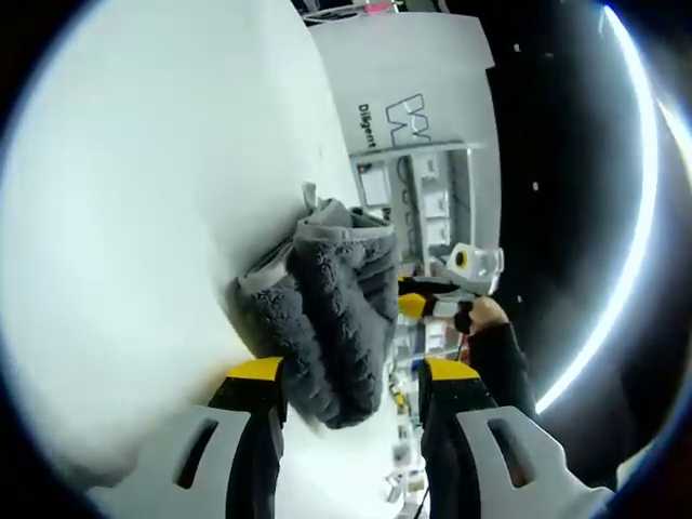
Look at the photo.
What's the distance from my viewpoint to the surface at (x=351, y=334)?
A. 13 inches
B. 5 inches
C. 8 inches
B

Pick the nearer of the surface at (x=346, y=434) and the towel @ (x=336, y=302).
A. the surface at (x=346, y=434)
B. the towel @ (x=336, y=302)
B

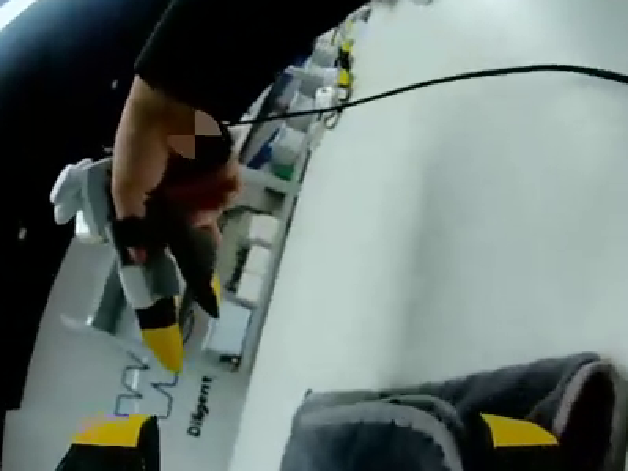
What's the distance from my viewpoint to the white table @ (x=557, y=244)?
A. 3 inches
B. 10 inches
C. 5 inches
C

Pick the nearer of the surface at (x=299, y=166) and the surface at (x=98, y=304).
A. the surface at (x=98, y=304)
B. the surface at (x=299, y=166)
A

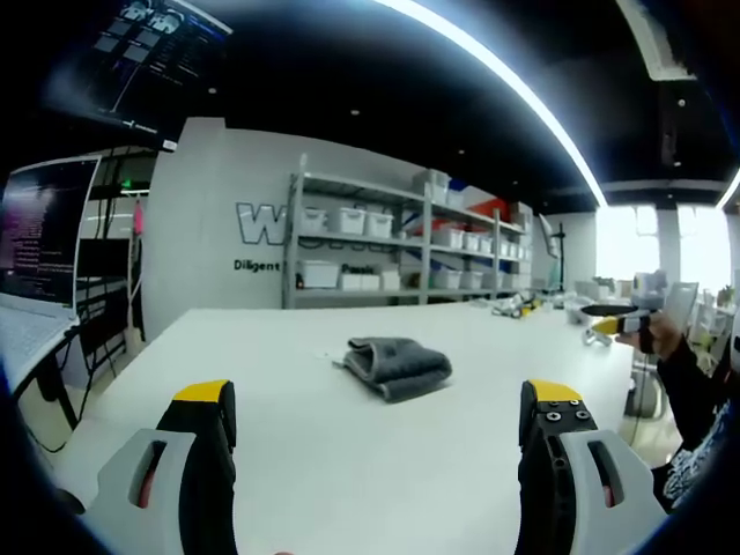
What's the distance from my viewpoint to the white table @ (x=347, y=463)?
A. 9 inches
B. 4 inches
A

Pick the nearer of the surface at (x=491, y=359) and the folded grey towel @ (x=398, y=367).
A. the surface at (x=491, y=359)
B. the folded grey towel @ (x=398, y=367)
B

